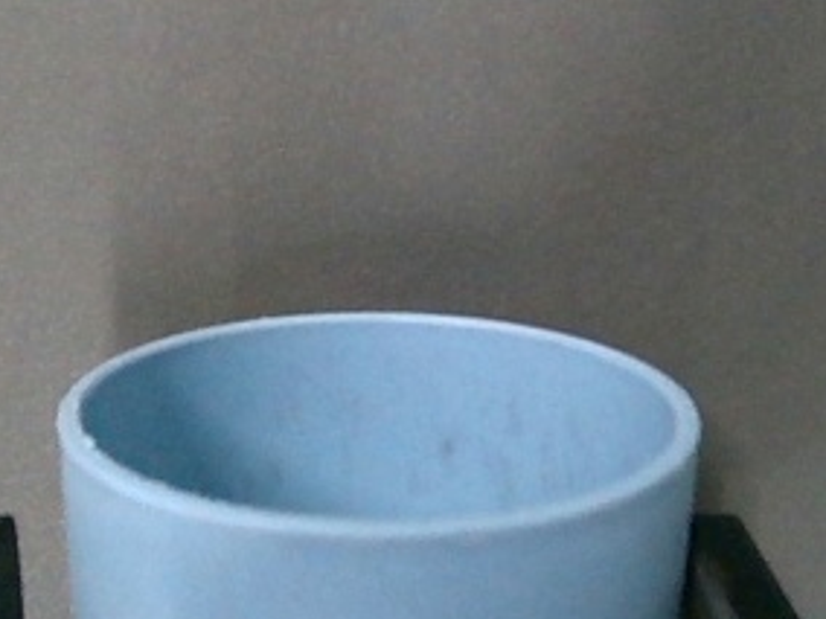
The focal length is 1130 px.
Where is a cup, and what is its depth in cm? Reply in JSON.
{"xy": [379, 544], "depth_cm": 10.9}
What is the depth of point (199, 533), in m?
0.111
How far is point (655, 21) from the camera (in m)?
0.173
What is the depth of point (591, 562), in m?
0.117
